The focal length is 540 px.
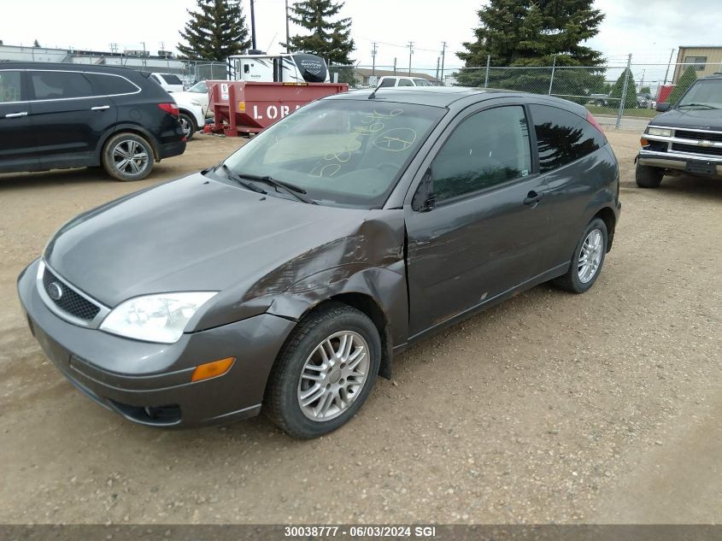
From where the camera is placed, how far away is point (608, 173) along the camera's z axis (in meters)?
4.55

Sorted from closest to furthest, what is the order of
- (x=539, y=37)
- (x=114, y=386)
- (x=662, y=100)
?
1. (x=114, y=386)
2. (x=662, y=100)
3. (x=539, y=37)

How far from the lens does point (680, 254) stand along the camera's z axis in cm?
595

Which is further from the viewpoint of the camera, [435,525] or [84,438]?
[84,438]

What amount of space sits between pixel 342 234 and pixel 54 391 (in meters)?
1.89

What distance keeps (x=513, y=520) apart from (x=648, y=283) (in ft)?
11.5

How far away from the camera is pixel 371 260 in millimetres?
2770

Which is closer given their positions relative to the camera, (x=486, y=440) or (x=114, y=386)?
(x=114, y=386)

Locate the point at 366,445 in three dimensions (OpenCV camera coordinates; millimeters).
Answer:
(26, 891, 2764)

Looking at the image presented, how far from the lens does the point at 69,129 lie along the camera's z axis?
7664 millimetres

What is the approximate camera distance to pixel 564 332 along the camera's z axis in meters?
4.07

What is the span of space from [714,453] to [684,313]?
1.92 metres

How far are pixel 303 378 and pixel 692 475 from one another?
6.41 ft

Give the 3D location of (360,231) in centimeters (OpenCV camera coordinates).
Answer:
(0, -20, 274)

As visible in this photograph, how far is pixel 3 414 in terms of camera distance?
9.42 ft

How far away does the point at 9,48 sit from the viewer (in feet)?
95.6

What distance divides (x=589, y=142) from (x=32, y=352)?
4.38 meters

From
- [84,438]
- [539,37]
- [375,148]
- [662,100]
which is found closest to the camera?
[84,438]

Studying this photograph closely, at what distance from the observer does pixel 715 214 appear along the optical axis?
771 cm

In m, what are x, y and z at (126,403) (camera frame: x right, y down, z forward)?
(-0.99, 0.56, 2.28)

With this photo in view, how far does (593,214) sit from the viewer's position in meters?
4.43

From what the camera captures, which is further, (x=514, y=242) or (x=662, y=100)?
(x=662, y=100)

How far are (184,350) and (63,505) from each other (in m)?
0.88
